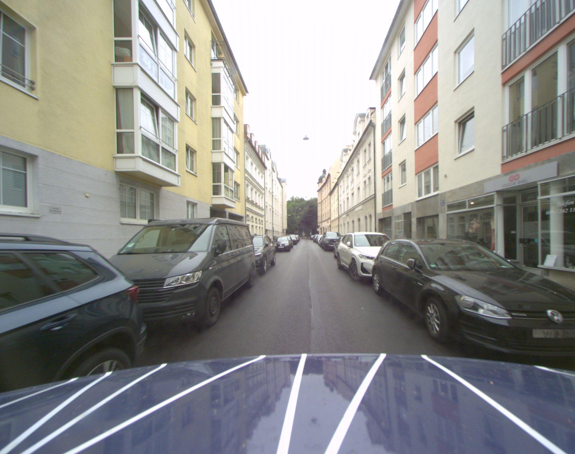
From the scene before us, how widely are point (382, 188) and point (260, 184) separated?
52.8 ft

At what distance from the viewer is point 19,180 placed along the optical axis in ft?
17.3

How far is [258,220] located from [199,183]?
15198mm

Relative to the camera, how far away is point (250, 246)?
7.59m

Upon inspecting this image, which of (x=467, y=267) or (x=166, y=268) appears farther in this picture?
(x=467, y=267)

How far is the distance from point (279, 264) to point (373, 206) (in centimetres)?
1141

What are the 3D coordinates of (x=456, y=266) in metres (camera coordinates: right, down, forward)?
(3.55, 0.84, 4.61)

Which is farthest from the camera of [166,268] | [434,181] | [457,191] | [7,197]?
[434,181]

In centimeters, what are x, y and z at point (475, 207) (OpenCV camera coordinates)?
(784, -83, 921)

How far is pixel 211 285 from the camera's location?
407cm

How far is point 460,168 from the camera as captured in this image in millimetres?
8517

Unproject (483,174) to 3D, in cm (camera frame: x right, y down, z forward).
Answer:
(650, -173, 732)

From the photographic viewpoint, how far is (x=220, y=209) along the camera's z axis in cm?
1575

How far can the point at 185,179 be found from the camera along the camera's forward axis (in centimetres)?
1149

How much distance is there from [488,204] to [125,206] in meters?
13.7

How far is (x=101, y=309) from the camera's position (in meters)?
2.11

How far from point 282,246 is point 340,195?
881 inches

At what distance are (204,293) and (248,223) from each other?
1918 centimetres

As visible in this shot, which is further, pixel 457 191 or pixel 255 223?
pixel 255 223

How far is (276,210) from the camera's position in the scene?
44215 mm

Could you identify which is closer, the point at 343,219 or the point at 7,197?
the point at 7,197

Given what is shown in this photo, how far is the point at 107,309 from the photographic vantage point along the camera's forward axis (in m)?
2.18

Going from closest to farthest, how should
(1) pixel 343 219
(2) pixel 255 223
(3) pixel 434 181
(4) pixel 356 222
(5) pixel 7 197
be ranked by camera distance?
(5) pixel 7 197, (3) pixel 434 181, (2) pixel 255 223, (4) pixel 356 222, (1) pixel 343 219
